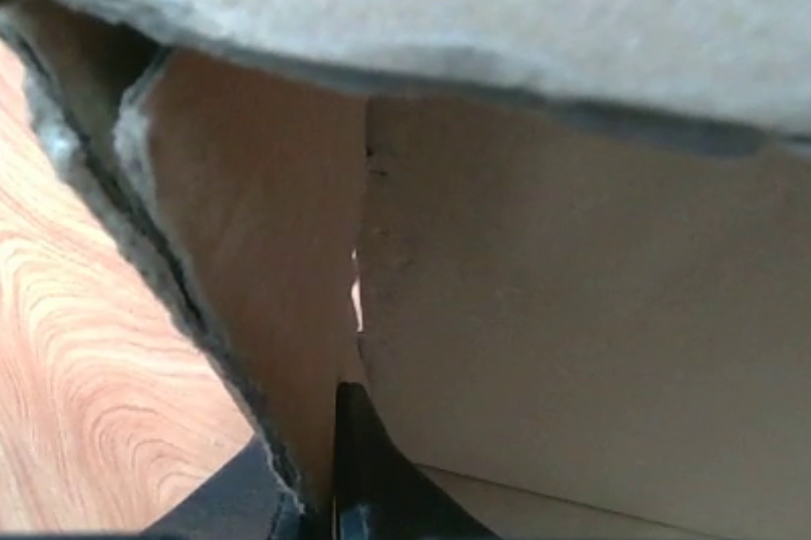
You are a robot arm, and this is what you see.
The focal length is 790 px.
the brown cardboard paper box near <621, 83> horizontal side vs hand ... Right
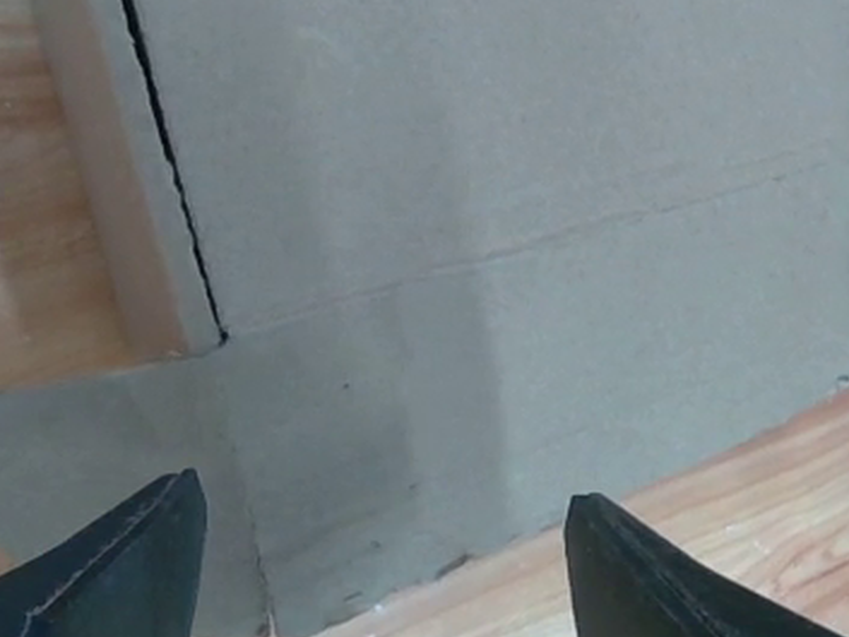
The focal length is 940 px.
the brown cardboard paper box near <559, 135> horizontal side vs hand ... Right
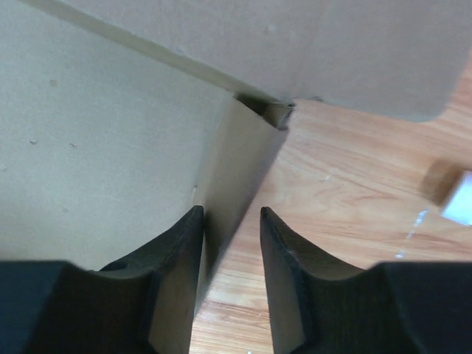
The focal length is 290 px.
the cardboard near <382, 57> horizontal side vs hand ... Right
